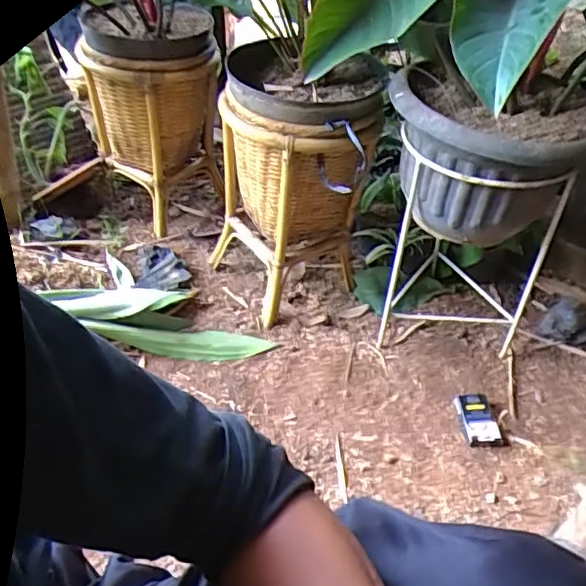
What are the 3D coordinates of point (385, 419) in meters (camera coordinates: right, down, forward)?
(0.164, 0.224, 1.028)

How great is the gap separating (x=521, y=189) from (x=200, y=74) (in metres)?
0.66

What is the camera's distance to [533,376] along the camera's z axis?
113.2 cm

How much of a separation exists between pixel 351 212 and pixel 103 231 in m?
0.59

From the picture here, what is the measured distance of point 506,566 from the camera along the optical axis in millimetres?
301

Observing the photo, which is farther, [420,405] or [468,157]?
[420,405]

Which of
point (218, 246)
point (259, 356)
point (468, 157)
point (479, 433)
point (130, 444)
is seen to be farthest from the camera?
point (218, 246)

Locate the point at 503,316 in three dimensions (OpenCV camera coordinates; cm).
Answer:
(41.8, 4.7, 115.4)

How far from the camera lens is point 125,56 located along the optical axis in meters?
1.05

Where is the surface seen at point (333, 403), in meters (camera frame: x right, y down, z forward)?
(0.072, 0.198, 1.044)

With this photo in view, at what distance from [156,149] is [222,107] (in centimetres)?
31.1

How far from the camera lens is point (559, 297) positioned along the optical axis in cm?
127.4

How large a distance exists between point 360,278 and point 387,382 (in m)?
0.26

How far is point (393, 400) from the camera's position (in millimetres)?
1055

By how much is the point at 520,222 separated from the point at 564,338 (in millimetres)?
388

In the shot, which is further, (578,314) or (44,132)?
(44,132)

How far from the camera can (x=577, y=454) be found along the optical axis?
1.00 metres

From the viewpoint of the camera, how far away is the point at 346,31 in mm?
595

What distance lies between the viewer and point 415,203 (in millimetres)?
923

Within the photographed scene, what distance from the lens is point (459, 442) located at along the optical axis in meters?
0.99

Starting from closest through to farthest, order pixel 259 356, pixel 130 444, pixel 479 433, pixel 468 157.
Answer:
pixel 130 444
pixel 468 157
pixel 479 433
pixel 259 356

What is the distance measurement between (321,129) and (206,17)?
1.430 ft

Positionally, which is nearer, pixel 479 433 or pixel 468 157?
pixel 468 157
